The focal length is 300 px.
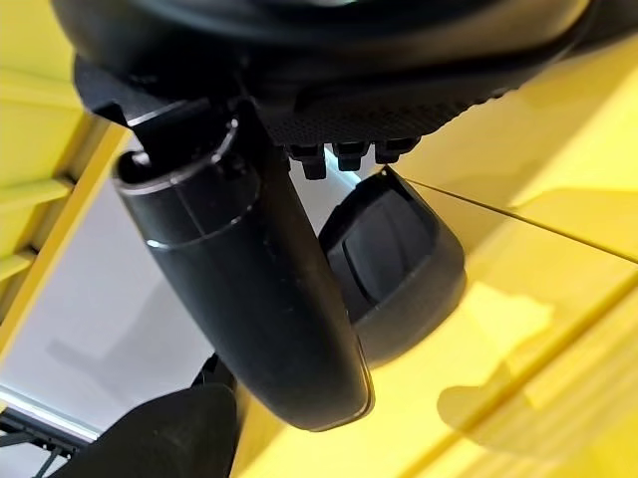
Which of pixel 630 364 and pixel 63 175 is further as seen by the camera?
pixel 63 175

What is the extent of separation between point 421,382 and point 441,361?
0.017m

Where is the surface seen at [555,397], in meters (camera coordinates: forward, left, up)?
(0.128, -0.102, -0.065)

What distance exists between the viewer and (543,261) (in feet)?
0.499

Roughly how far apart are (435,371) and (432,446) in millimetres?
36

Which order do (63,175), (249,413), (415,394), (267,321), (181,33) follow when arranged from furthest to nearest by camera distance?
(63,175) > (249,413) > (415,394) > (267,321) > (181,33)

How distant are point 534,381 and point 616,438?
52 mm

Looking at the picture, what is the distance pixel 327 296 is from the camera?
72 millimetres

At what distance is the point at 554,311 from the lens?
133mm

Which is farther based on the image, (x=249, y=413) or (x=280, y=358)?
(x=249, y=413)

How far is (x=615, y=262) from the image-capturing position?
124 mm

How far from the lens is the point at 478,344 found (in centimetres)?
15.6

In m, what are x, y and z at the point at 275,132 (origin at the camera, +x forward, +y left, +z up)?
(0.069, 0.010, 0.026)

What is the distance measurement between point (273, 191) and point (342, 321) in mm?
37

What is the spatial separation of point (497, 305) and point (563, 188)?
0.253 feet

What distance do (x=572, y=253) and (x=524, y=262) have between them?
2.2 centimetres

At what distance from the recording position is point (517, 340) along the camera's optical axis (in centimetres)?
13.9

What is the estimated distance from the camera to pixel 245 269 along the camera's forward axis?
2.38 inches

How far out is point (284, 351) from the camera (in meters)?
0.069

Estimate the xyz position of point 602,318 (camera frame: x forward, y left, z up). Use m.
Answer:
(0.121, -0.116, -0.029)

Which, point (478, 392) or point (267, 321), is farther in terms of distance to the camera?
point (478, 392)

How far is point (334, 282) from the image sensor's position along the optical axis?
0.076m

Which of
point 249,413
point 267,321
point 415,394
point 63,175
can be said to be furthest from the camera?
point 63,175
